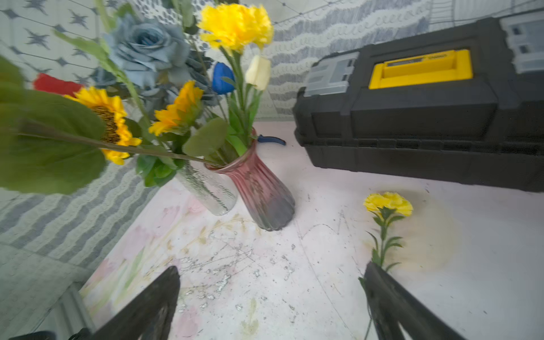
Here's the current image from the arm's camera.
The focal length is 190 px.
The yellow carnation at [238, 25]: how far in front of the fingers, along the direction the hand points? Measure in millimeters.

143 mm.

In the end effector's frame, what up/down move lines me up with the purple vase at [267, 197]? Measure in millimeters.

Down by 122 mm.

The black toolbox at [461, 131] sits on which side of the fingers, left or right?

Right.

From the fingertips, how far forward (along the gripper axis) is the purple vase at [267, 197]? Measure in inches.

9.3 in.

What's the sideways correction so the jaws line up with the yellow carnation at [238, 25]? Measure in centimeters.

Left by 2.9 cm.

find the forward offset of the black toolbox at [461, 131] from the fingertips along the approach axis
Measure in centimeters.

19.7 cm.

